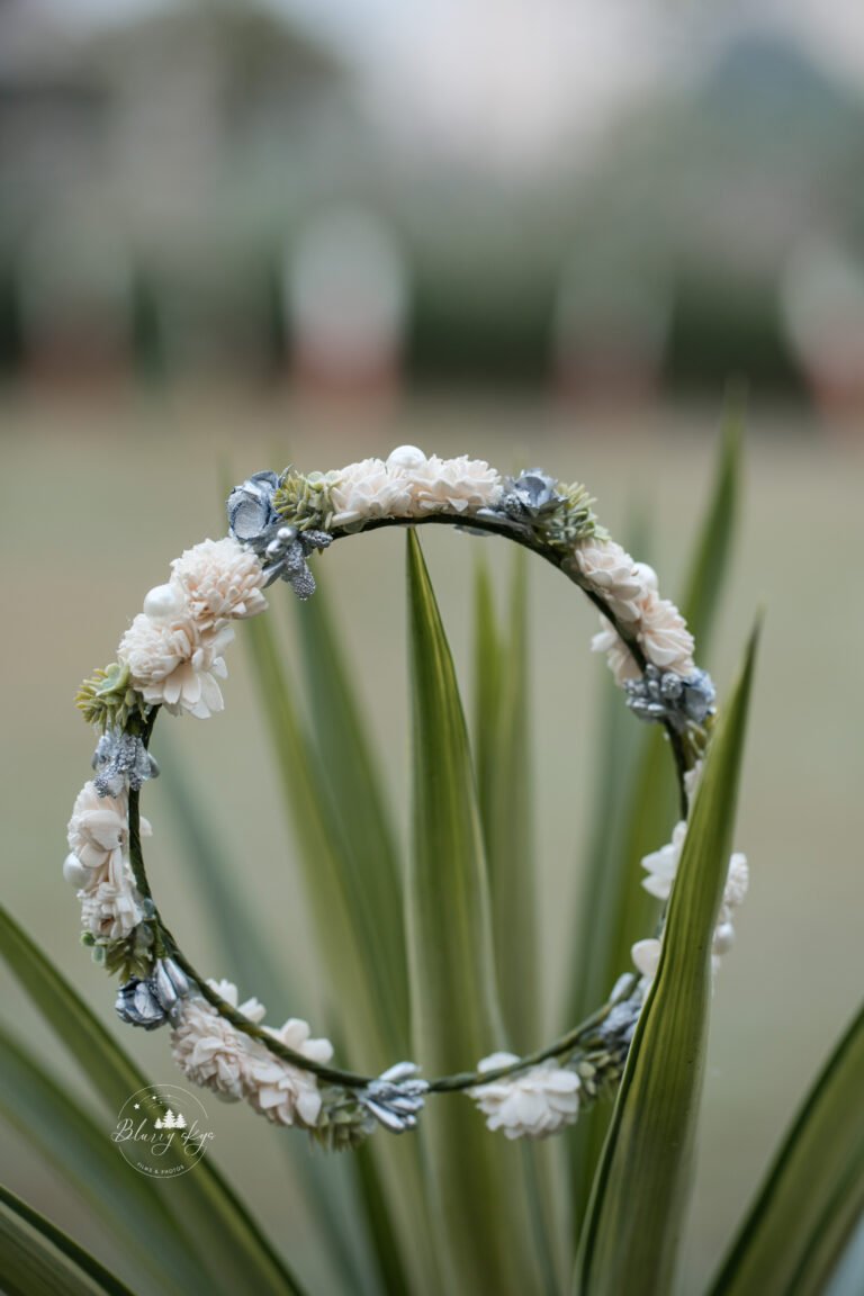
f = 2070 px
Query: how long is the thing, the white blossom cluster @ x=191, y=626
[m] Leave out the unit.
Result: 0.053
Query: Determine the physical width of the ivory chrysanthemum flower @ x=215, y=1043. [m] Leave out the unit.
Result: 0.035
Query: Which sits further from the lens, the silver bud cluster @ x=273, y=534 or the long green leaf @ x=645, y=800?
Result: long green leaf
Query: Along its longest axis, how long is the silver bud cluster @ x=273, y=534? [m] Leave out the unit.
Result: 0.039
